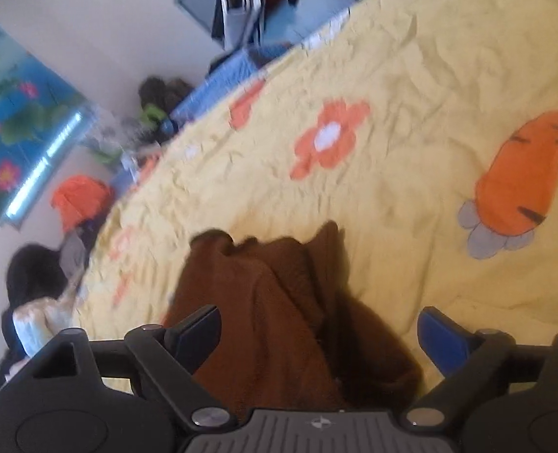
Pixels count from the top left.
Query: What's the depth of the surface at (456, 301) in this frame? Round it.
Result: Around 0.15 meters.
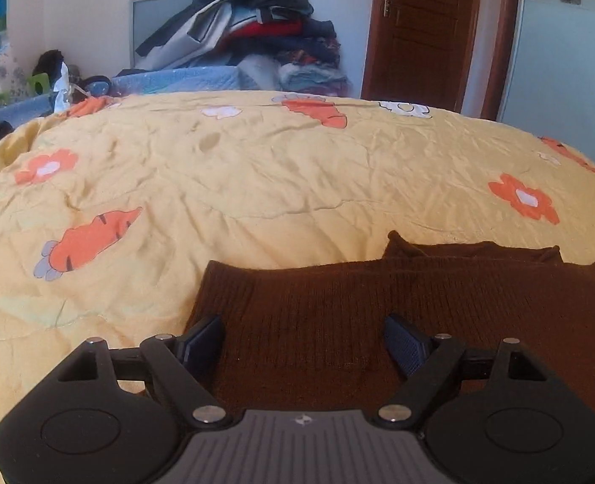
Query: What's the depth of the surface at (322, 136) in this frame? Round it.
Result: Around 0.36 meters.
